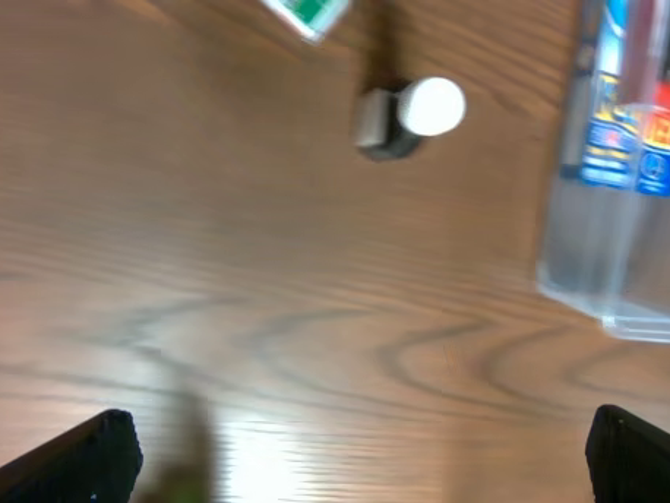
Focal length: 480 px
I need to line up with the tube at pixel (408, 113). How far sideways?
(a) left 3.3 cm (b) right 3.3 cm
(b) right 3.3 cm
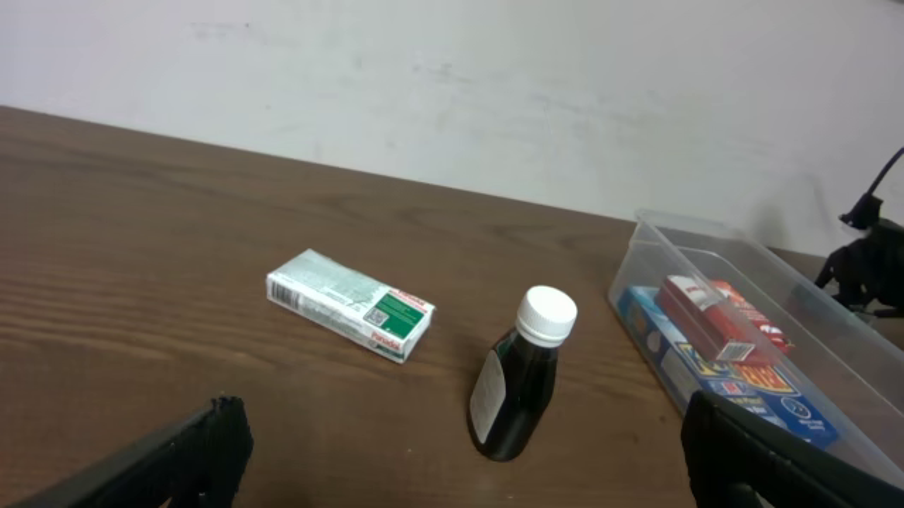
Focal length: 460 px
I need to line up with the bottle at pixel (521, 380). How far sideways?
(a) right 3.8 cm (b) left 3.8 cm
(a) right 3.8 cm
